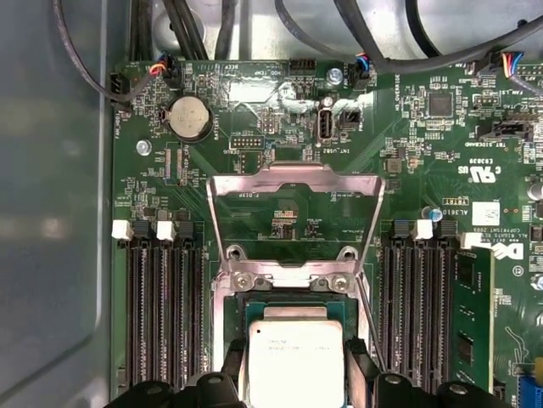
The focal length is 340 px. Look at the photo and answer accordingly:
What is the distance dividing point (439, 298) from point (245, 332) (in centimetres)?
9.2

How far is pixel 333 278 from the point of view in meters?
0.158

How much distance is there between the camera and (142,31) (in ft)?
0.593

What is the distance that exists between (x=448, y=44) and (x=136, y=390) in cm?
20.8

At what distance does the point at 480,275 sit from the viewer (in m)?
0.136

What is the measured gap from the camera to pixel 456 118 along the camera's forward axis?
0.162 m

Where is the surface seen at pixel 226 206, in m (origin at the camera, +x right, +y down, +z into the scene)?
(-0.022, -0.001, 0.165)

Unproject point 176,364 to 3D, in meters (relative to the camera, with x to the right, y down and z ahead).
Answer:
(-0.046, 0.076, 0.165)

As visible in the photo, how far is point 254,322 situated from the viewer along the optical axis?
150 millimetres

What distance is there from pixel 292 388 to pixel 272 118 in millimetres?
124

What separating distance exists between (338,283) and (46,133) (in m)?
0.136

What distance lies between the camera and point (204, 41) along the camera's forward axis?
0.599 ft

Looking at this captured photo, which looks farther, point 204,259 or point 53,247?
point 204,259

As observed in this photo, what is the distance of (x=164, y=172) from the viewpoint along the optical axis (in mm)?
166

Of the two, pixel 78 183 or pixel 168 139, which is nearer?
pixel 78 183

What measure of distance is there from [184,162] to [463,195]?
13.7 cm

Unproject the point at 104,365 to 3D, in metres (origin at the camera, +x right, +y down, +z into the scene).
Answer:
(-0.082, 0.078, 0.165)

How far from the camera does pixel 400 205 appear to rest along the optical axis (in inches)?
6.41

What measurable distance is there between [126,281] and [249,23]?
0.486 feet

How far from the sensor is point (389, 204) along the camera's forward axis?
16.3 centimetres
